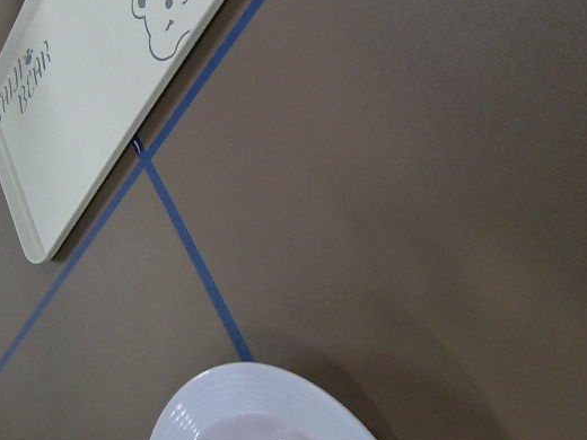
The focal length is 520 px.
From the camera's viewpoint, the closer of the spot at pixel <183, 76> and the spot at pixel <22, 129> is the spot at pixel <183, 76>.
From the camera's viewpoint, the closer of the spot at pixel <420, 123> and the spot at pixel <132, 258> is the spot at pixel <420, 123>.
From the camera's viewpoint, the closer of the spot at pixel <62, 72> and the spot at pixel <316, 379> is the spot at pixel <316, 379>.
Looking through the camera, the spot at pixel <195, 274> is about thirty-nine centimetres away.
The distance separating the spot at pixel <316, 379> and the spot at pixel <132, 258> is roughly twenty centimetres.
